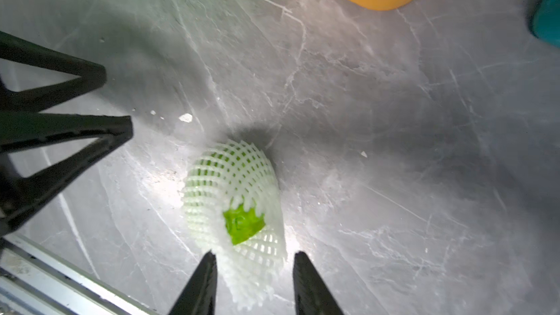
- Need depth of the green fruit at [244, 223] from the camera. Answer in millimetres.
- About 164 mm.
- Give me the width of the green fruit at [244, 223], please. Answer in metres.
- About 0.030 m.
